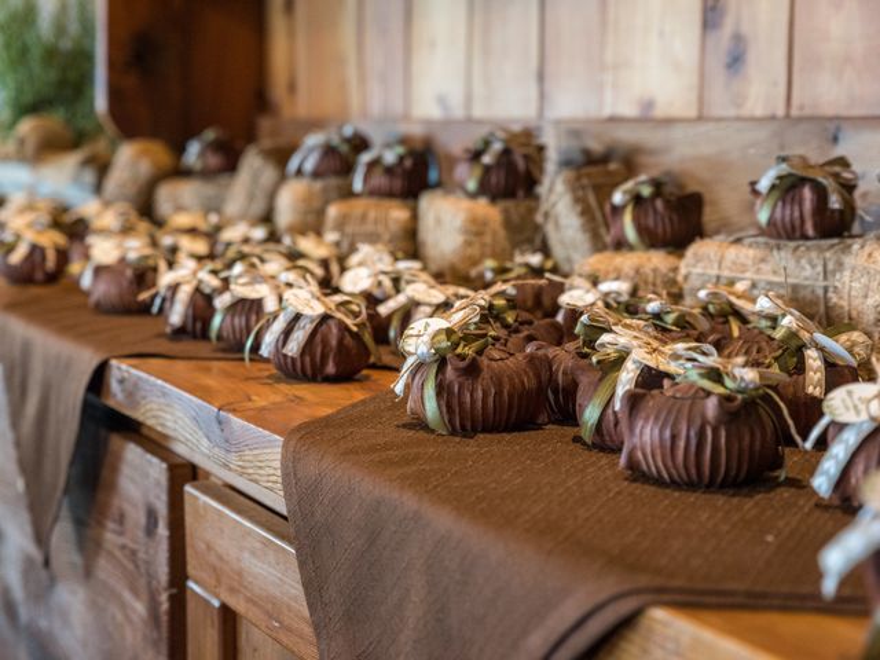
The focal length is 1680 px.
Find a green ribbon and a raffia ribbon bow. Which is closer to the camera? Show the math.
Green ribbon: at (432, 400), depth ~ 92.6 cm
Raffia ribbon bow: at (311, 316), depth ~ 107.9 cm
Compare the depths: 92.6 < 107.9
Closer to the camera: green ribbon
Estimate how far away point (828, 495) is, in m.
0.822
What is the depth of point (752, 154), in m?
1.262
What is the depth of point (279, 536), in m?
0.999
